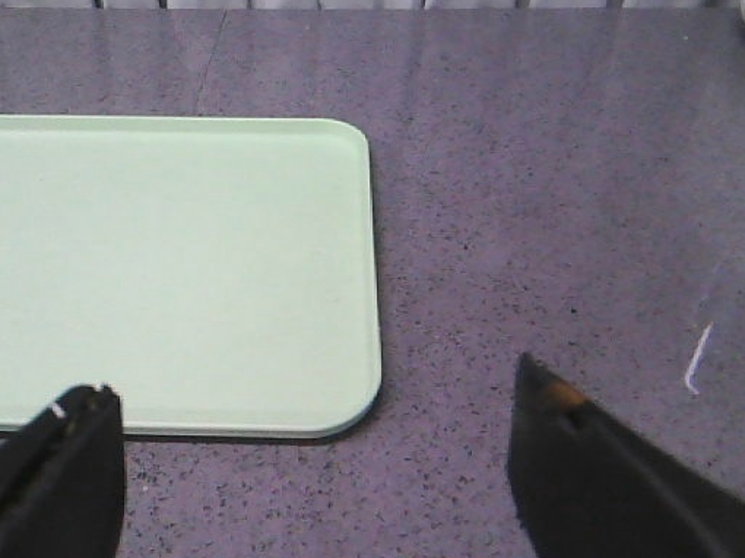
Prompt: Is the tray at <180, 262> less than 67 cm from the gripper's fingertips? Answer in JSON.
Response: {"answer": true}

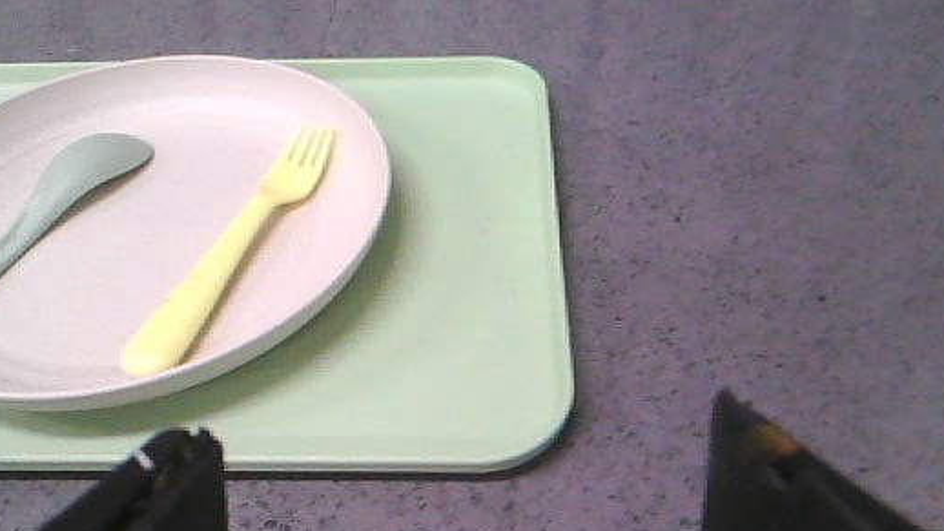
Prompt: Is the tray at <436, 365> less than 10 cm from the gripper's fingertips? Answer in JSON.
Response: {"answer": false}

